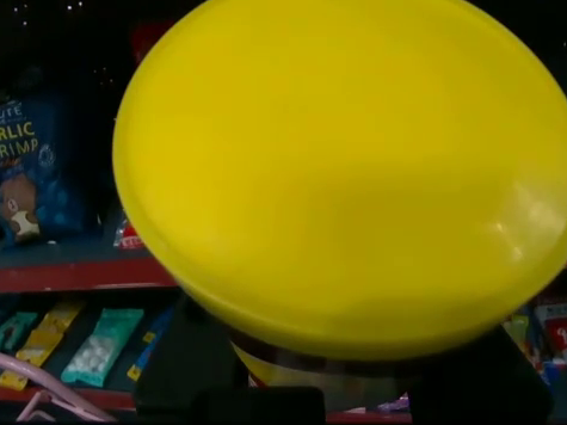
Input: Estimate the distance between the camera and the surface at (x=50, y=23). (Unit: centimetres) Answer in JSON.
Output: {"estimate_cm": 65.9}
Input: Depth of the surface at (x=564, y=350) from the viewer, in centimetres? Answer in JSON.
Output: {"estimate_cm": 61.7}
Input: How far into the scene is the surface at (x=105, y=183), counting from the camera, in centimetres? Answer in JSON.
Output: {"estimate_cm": 67.0}
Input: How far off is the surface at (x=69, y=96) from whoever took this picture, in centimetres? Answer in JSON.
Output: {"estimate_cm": 63.8}
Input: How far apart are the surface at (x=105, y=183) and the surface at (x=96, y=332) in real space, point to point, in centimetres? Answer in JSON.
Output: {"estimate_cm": 46.2}
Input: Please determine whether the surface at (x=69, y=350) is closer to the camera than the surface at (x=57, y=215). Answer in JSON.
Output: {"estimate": false}
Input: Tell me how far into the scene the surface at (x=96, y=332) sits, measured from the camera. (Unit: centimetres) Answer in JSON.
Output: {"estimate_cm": 94.1}
